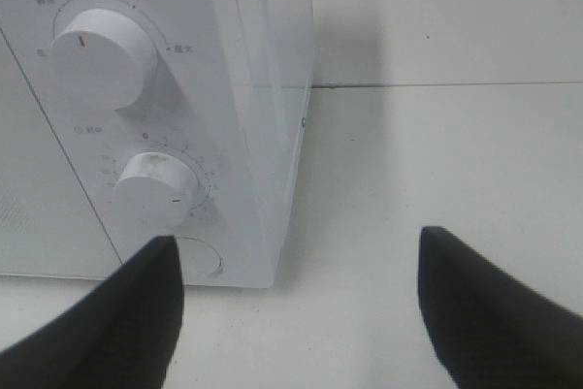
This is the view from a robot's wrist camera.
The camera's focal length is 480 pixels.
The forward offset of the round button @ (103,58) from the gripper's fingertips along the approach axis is 8.4 cm.
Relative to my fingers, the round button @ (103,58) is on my left.
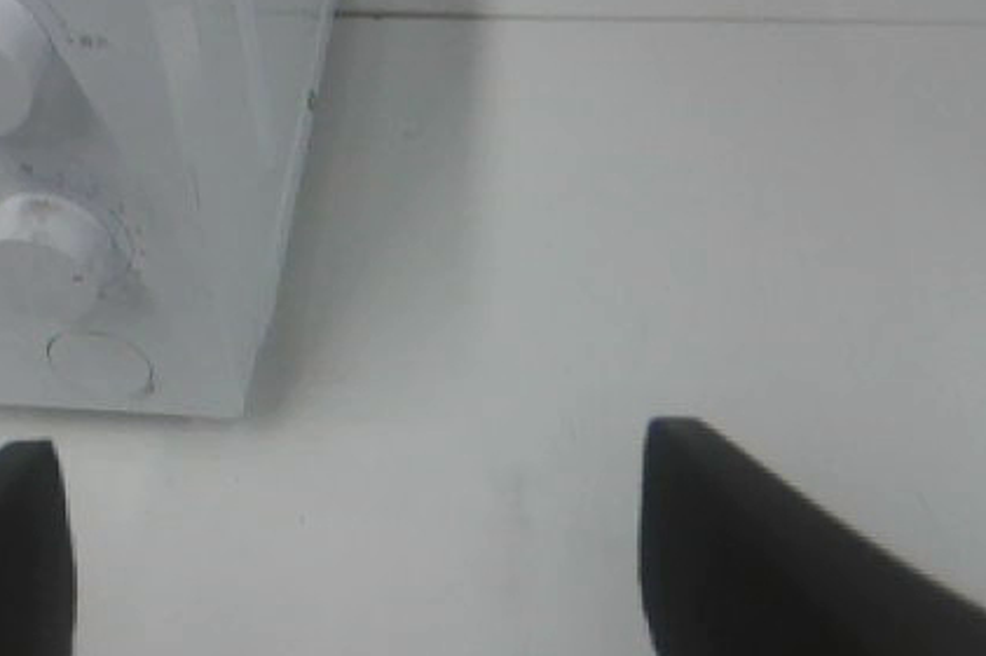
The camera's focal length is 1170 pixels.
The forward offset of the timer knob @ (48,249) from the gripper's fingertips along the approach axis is 20.3 cm.
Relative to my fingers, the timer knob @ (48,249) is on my left.
